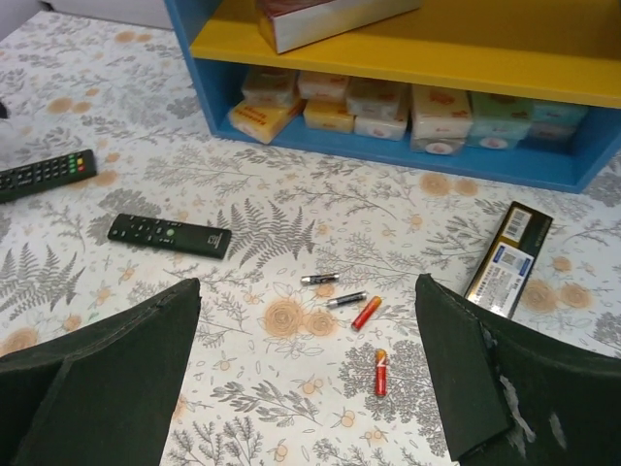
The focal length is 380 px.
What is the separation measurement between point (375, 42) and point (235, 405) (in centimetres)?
41.8

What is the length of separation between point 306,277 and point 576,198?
35.9cm

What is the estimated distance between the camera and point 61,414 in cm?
6.6

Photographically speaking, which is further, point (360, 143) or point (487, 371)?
point (360, 143)

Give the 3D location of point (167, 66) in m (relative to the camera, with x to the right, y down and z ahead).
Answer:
(-0.253, -0.300, 0.666)

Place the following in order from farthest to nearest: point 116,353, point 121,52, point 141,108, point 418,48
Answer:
point 121,52, point 141,108, point 418,48, point 116,353

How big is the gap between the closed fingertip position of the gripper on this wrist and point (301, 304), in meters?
0.279

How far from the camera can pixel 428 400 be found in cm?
36.5

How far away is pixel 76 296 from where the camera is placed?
0.439 m

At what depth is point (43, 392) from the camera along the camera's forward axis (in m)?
0.062

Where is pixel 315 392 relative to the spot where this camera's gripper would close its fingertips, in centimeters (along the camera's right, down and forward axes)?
(0.6, 13.4, 22.4)

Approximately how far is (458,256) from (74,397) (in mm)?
432

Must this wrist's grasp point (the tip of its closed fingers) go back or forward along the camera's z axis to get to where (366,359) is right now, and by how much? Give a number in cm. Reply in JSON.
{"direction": "forward", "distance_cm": 23.8}

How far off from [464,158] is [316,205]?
20.7 centimetres

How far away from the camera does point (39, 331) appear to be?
16.48 inches

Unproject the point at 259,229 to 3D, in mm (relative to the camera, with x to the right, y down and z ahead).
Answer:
(-64, -10, 476)

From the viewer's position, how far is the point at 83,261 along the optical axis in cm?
46.3

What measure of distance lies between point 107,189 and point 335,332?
36.8 cm

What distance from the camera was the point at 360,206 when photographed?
1.602 feet

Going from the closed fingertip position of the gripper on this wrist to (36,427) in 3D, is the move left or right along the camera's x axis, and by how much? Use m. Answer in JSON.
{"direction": "left", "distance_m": 0.043}

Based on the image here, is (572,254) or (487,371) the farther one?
(572,254)

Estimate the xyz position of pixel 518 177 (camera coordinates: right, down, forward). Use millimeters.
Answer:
(267, -77, 486)

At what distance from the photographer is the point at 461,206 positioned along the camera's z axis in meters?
0.481

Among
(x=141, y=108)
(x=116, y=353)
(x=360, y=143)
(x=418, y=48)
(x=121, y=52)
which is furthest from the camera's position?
(x=121, y=52)

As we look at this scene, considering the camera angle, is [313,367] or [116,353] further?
[313,367]

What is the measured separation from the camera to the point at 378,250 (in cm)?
45.3

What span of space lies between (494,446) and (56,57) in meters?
0.882
